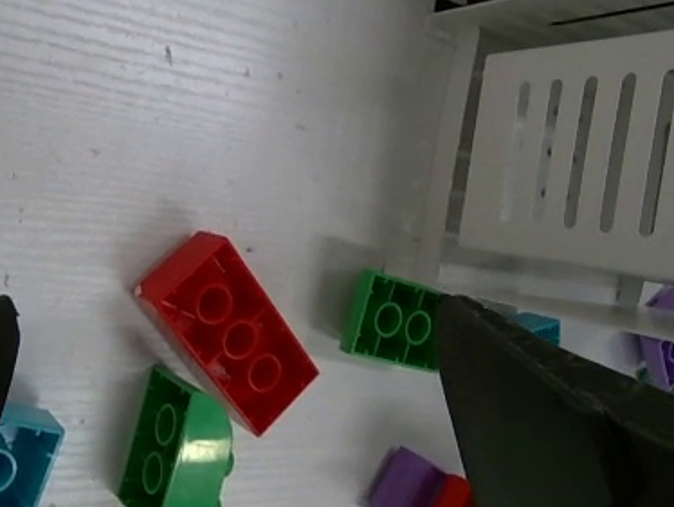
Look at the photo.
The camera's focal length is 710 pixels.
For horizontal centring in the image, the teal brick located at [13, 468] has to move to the right.
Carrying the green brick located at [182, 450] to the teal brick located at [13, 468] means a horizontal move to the left in the frame.
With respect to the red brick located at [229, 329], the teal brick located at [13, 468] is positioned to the left in the frame.
